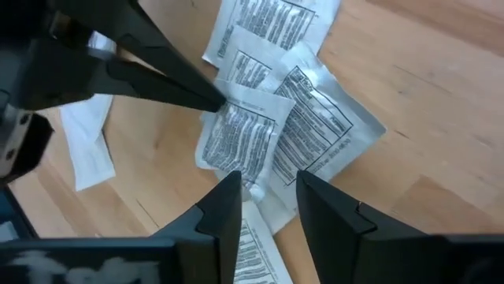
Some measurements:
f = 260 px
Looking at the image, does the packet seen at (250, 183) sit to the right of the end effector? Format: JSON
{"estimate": false}
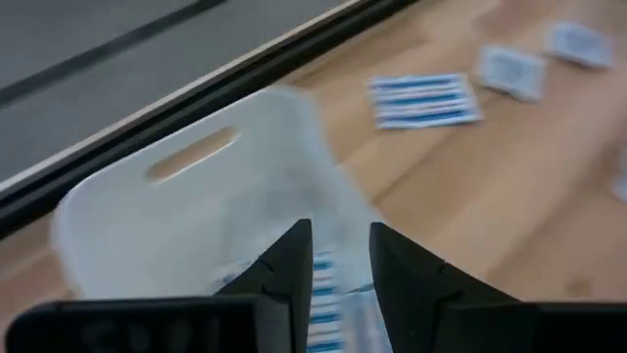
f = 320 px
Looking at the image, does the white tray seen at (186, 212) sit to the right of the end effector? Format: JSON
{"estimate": false}
